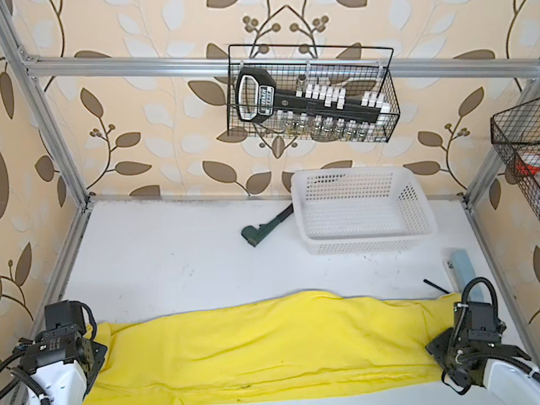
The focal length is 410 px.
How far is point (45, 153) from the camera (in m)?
1.094
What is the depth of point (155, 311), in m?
0.994
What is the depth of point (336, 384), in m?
0.872
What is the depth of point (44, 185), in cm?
108.2
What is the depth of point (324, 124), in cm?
90.2
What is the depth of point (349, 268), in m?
1.069
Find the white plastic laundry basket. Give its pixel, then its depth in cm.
(359, 209), 120.7 cm
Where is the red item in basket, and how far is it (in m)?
(520, 166), 0.837 m
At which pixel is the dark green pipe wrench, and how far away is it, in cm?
(253, 234), 112.8 cm
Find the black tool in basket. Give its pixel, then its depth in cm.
(259, 98), 86.6 cm
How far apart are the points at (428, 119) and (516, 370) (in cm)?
69.2
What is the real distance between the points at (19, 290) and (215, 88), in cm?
67.0
